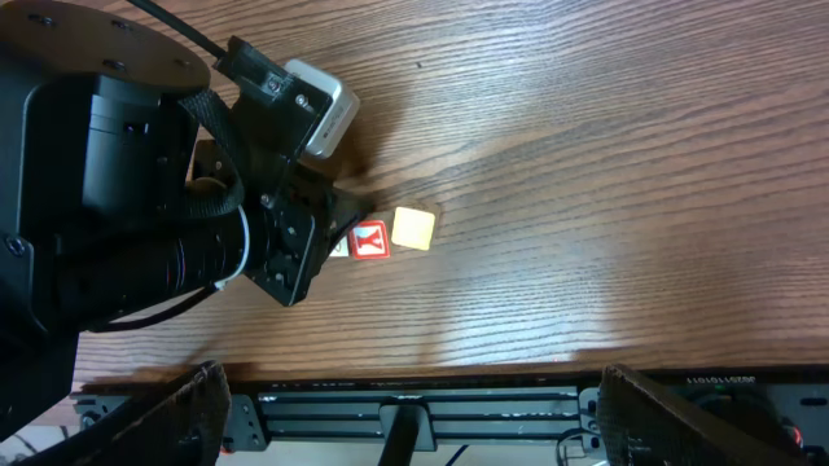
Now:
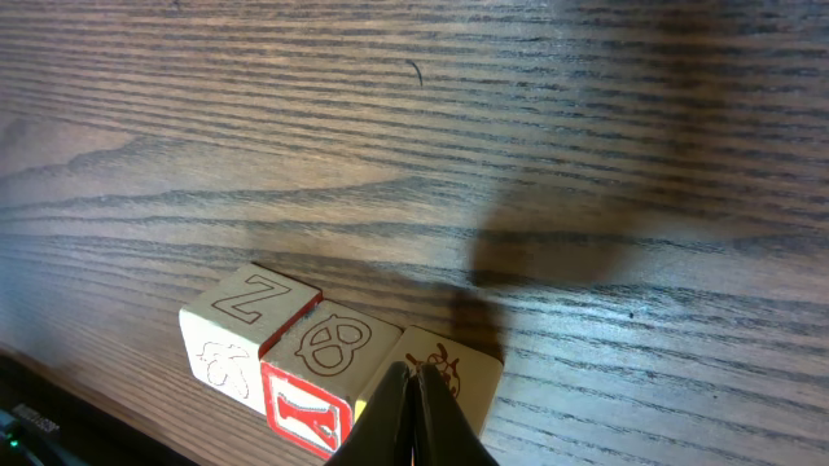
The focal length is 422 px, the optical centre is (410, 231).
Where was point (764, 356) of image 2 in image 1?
[477, 177]
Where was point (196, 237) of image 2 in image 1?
hidden
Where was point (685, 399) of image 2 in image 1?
[468, 200]
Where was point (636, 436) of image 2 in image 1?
[463, 221]
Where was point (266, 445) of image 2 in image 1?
[327, 326]
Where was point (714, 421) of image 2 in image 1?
[477, 203]
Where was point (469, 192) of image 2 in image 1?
[391, 157]
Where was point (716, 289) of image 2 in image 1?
[459, 162]
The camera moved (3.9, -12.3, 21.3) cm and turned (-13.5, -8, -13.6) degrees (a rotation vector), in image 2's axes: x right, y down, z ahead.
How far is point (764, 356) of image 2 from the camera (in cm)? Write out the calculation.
Same point in image 1: (477, 177)
Lens distortion: small
With the camera's turn undone = (477, 177) rotated by (13.5, 8, 13.6) degrees = (569, 95)
Parallax in y = 95 - 356 = -261 px
Pixels from centre = 95 - 231 = -136 px
Depth = (focal length * move down - pixels from centre * move ahead) / parallax = (422 * (-12.3) - (-136) * 21.3) / (-261) = (-5190.6 - (-2896.8)) / (-261) = -2293.8 / (-261) = 8.8 cm
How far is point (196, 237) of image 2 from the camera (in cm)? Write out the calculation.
Same point in image 1: hidden, so can't triangulate
Estimated depth ≈ 15.3 cm
